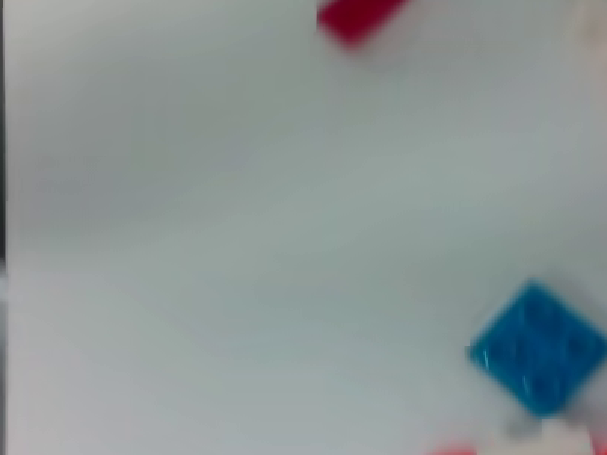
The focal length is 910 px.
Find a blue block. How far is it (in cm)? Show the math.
Location: (541, 348)
Edges: (501, 315), (580, 385)
Apparent span = √((580 - 501)² + (385 - 315)²) = 106 px
Actual span ≈ 3.0 cm
Distance = focal length · actual span / apparent span = 910 · 3.0 / 106 = 25.8 cm
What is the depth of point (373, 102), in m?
0.309
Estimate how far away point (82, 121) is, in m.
0.328
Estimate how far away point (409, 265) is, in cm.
29.2
